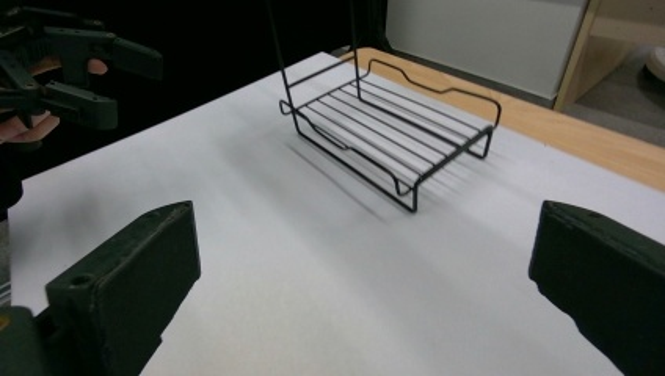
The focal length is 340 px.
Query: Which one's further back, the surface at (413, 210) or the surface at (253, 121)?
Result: surface at (253, 121)
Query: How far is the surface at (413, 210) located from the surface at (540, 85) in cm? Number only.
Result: 133.1
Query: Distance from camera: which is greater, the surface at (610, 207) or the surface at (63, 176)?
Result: surface at (63, 176)
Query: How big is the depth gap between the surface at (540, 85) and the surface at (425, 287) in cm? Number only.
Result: 107.0
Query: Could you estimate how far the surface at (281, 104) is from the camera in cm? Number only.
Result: 47.7
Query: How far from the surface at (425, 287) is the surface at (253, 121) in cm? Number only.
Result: 33.0
